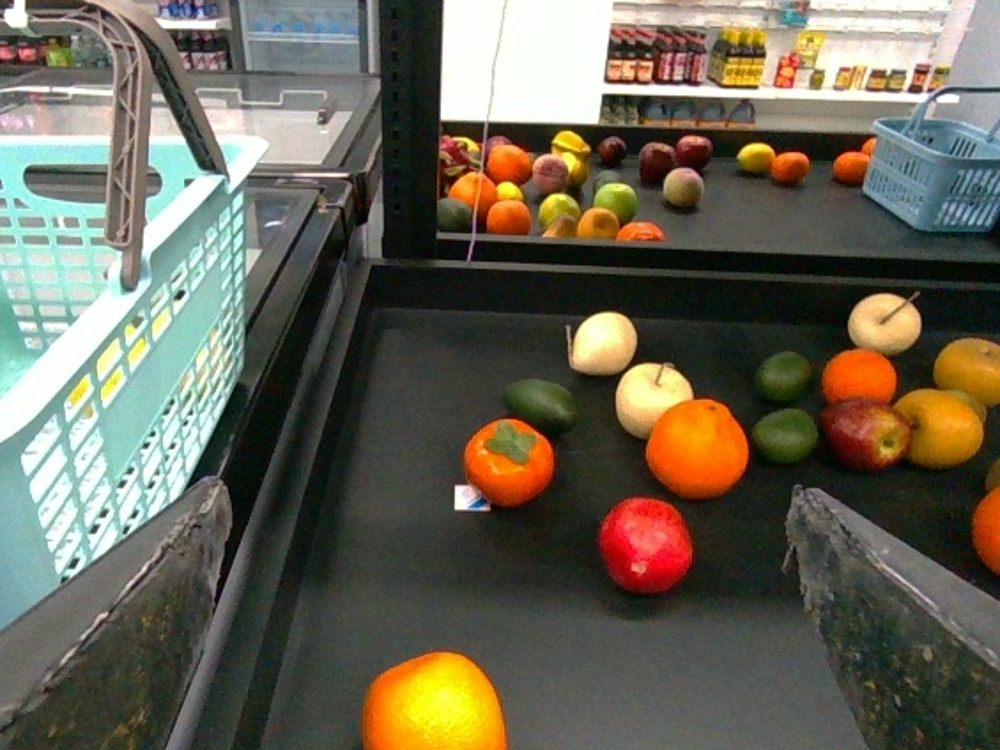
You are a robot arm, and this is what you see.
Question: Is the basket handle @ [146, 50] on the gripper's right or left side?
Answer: I'd say left.

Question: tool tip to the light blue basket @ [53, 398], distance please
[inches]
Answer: About 8.0 inches.

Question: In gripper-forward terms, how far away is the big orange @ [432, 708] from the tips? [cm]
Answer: 19.0 centimetres more.

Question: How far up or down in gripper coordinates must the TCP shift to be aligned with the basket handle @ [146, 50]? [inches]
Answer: It's 1.2 inches up.

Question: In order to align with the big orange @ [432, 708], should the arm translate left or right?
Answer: It's left for the big orange @ [432, 708].

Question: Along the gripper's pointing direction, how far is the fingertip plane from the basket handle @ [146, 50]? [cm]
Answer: The basket handle @ [146, 50] is 27.5 centimetres ahead.

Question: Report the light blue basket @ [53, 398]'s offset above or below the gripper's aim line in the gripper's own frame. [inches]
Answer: Go 2.6 inches down.

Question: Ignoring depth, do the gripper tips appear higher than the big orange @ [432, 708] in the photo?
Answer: Yes.

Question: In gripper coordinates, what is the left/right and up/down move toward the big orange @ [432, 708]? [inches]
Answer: Move the gripper 0.6 inches left and 13.2 inches down.

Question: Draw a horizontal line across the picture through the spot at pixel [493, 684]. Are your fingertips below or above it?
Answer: The fingertips appear above the spot at pixel [493, 684] in the picture.

